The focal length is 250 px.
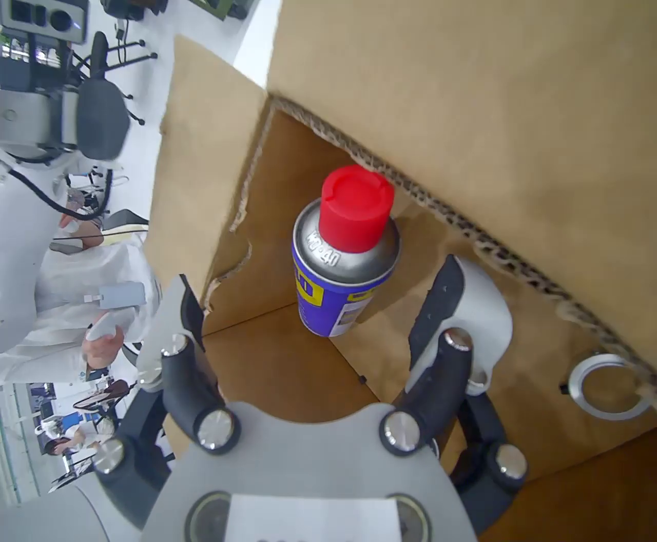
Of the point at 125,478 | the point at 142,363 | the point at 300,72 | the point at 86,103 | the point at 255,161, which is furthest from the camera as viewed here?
the point at 86,103

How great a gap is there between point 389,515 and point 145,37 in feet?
10.192

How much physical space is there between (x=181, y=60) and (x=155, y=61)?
252.1 centimetres

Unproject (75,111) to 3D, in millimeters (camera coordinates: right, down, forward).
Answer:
(-182, -115, 171)

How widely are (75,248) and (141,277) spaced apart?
21.3 cm

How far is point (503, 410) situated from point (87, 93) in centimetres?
41.8

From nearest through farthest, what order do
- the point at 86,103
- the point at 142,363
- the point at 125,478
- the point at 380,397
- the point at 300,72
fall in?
1. the point at 125,478
2. the point at 142,363
3. the point at 300,72
4. the point at 86,103
5. the point at 380,397

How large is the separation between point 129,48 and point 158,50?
501 millimetres

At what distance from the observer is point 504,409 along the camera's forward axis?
0.195 meters

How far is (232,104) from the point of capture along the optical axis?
135mm

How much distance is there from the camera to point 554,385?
0.171 meters

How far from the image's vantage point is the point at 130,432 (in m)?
0.068

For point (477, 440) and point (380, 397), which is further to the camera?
point (380, 397)

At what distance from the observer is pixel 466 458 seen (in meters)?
0.069

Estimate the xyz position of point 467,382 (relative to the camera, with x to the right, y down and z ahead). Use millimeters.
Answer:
(42, 33, 65)

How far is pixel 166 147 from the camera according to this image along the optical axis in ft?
0.650

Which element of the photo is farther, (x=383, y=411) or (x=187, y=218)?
(x=187, y=218)

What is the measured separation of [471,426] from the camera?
73mm

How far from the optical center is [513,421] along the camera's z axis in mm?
192

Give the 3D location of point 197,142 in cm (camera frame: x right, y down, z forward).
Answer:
(-8.2, -8.2, 16.6)

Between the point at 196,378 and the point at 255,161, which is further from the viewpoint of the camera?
the point at 255,161

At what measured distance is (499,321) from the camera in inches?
2.81

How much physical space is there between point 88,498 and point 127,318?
1.804 ft
